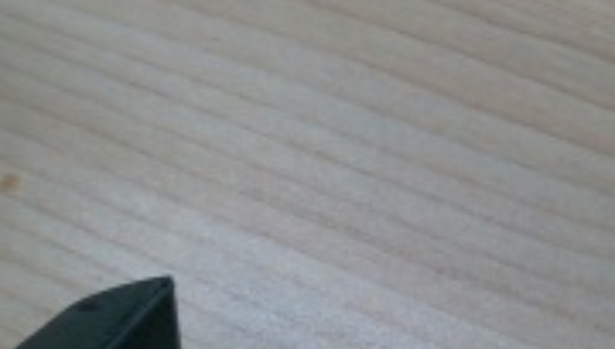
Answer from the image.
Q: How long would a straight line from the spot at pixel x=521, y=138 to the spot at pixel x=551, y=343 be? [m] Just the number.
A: 0.036
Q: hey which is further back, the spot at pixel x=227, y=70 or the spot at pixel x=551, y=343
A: spot at pixel x=227, y=70
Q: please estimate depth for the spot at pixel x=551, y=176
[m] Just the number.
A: 0.115
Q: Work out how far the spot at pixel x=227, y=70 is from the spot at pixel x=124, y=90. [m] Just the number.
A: 0.018
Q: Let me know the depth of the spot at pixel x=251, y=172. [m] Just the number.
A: 0.126
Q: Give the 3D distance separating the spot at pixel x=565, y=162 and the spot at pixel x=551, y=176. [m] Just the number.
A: 0.004
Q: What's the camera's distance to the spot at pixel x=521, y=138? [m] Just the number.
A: 0.120
